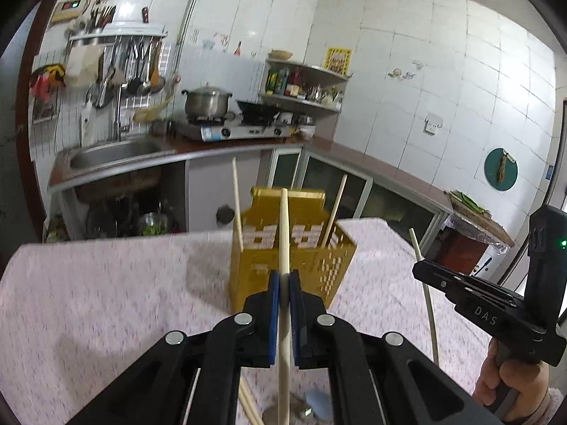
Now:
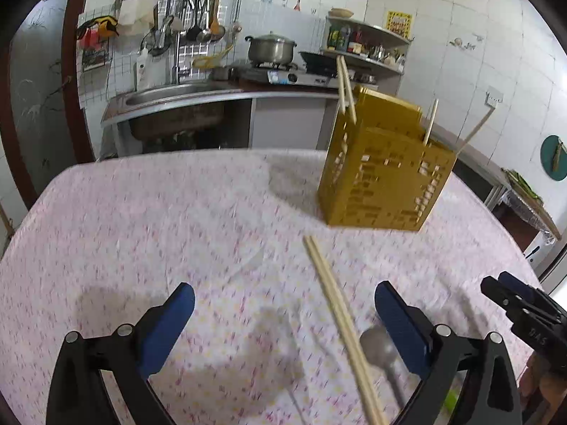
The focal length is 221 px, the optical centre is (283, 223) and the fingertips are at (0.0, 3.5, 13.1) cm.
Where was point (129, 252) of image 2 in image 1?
[84, 349]
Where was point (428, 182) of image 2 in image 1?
[327, 272]
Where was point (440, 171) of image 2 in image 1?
[339, 260]
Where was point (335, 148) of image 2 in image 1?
[234, 252]
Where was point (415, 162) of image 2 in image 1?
[307, 263]
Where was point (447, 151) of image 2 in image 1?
[344, 244]
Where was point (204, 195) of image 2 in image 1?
[133, 294]
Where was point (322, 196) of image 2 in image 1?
[231, 289]
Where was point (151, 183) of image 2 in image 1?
[90, 277]
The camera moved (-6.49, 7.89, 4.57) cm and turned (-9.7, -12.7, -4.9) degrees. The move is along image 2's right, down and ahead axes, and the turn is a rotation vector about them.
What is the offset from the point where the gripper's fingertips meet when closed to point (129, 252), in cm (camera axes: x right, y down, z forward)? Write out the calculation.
In image 1: (84, 349)
Lens distortion: too large to triangulate
Estimated depth ~ 19.3 cm
Right of the camera ~ -16.4 cm
Down from the camera ~ 3.1 cm
Offset = (right, down, depth) - fingertips = (-16.4, 3.1, 19.3) - (0.0, 3.5, 13.1) = (-16.4, -0.4, 6.2) cm
Between the fingers? no
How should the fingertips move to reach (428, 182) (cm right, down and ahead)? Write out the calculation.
In image 1: (327, 272)
Lens distortion: too large to triangulate
Estimated depth ~ 23.0 cm
Right of the camera ~ 18.1 cm
Down from the camera ~ -5.0 cm
Offset = (right, down, depth) - fingertips = (18.1, -5.0, 23.0) - (0.0, 3.5, 13.1) = (18.1, -8.5, 9.9) cm
Between the fingers? no
